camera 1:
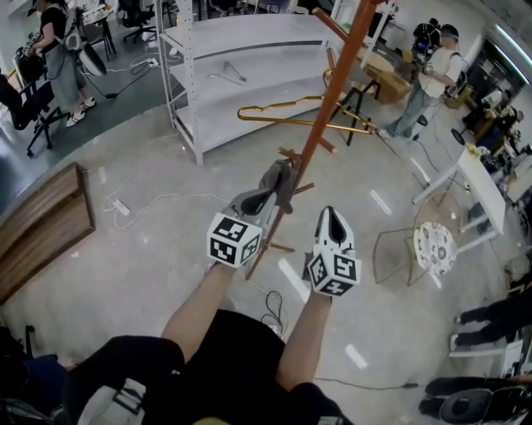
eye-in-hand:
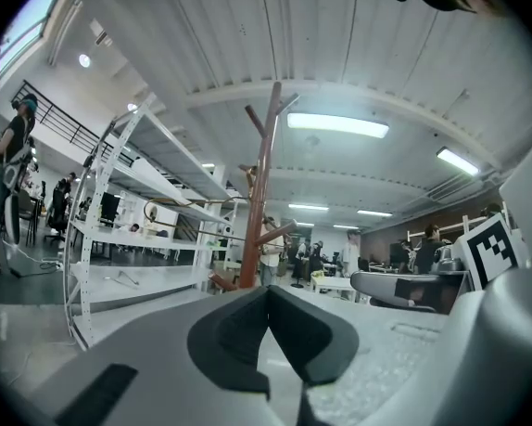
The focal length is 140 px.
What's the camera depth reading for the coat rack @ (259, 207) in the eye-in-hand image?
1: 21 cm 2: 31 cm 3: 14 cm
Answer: 2
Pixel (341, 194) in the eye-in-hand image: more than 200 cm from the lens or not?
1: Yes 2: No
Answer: 1
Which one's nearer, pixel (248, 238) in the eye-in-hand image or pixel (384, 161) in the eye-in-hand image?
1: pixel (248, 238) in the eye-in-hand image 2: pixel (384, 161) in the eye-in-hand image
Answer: 1
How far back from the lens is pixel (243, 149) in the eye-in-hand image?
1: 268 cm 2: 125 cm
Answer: 1
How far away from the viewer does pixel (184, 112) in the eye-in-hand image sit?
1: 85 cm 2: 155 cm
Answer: 2
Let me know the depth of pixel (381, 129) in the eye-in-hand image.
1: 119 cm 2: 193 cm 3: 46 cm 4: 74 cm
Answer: 1
